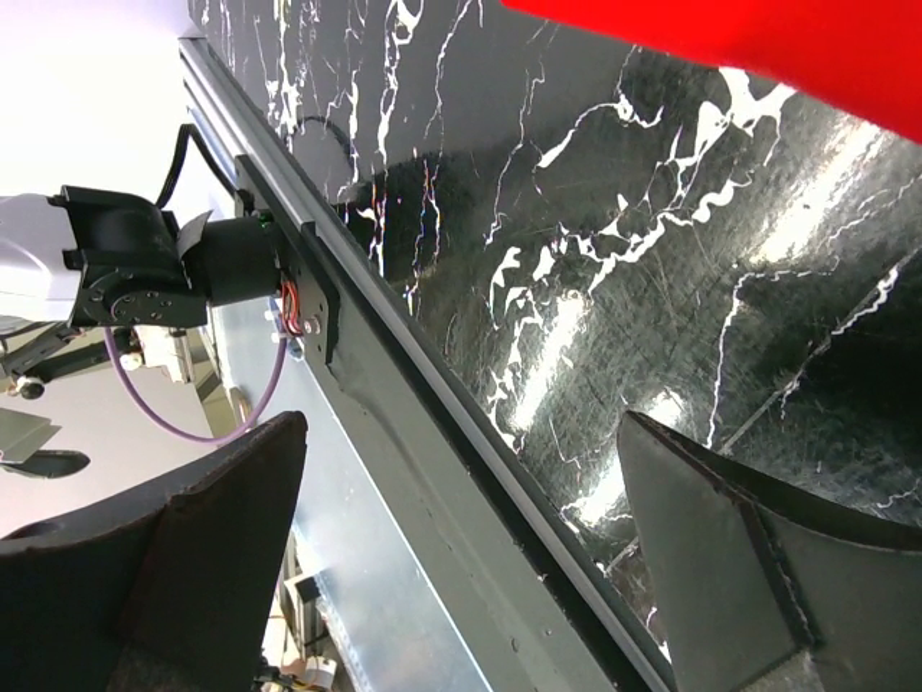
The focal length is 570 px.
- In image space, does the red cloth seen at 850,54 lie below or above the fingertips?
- Above.
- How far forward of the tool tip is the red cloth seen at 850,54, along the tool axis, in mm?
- 30 millimeters.
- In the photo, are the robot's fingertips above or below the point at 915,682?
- Above.
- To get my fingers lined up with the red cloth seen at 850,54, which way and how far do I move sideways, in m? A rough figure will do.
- Right: 0.08 meters.
